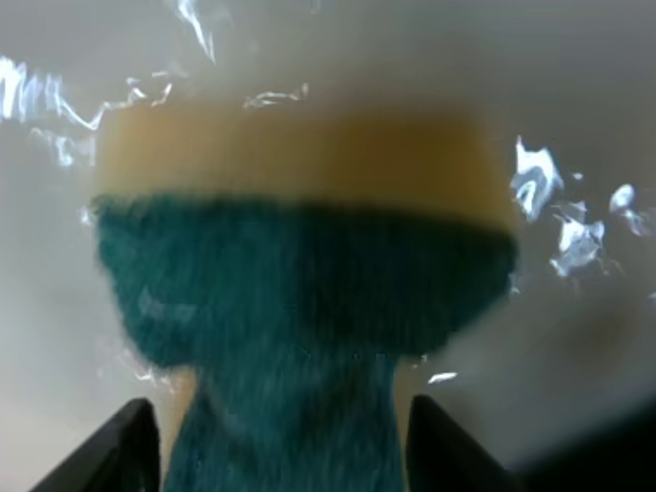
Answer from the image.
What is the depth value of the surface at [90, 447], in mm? 73 millimetres
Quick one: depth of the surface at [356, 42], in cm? 7.7 centimetres
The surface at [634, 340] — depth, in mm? 116 millimetres
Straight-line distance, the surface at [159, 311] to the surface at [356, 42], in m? 0.051 metres
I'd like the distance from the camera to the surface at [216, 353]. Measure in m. 0.089 metres
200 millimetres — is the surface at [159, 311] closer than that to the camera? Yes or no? Yes
